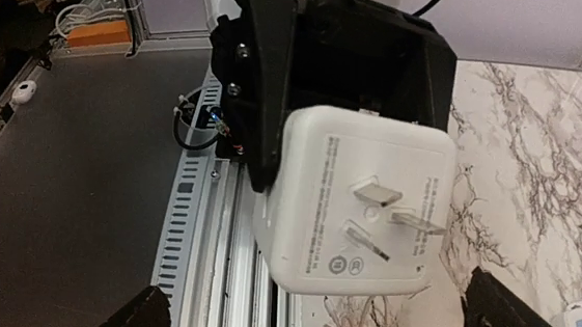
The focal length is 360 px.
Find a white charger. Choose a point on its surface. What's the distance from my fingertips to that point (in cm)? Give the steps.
Where the fingertips would meet: at (312, 309), depth ≈ 9.4 cm
White charger: at (350, 220), depth ≈ 10.0 cm
Forward = object depth − fingertip depth = 10.0 − 9.4 = 0.6 cm
Right of the fingertips ≈ 1.1 cm
Down from the fingertips ≈ -2.5 cm
Distance = √(forward² + right² + down²) = √(0.6² + 1.1² + (-2.5)²) = 2.8 cm
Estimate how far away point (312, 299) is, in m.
0.33
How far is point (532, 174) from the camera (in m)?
0.43
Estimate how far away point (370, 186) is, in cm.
10.0
